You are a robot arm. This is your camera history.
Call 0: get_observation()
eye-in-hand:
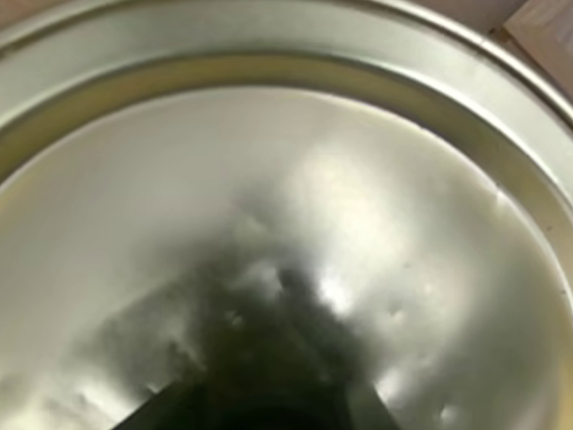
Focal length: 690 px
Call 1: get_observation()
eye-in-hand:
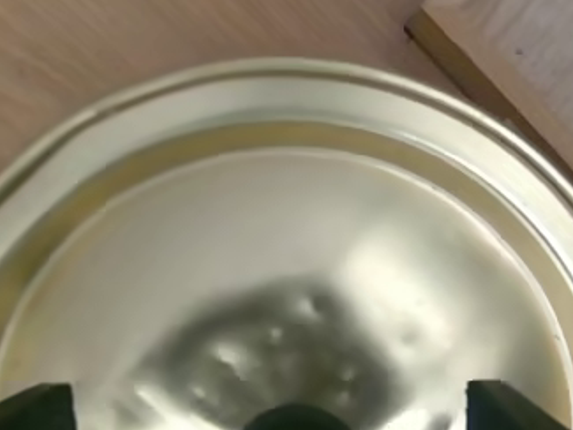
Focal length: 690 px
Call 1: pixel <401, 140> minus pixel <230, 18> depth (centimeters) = -7.2
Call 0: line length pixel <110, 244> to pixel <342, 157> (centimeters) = 4.8
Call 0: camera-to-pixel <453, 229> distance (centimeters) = 13.3
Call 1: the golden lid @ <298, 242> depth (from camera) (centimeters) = 14.9
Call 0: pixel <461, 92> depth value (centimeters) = 12.6
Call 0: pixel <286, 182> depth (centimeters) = 13.4
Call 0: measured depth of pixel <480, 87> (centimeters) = 12.4
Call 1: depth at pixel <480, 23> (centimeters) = 21.0
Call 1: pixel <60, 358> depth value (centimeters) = 15.0
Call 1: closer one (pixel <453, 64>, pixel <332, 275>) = pixel <332, 275>
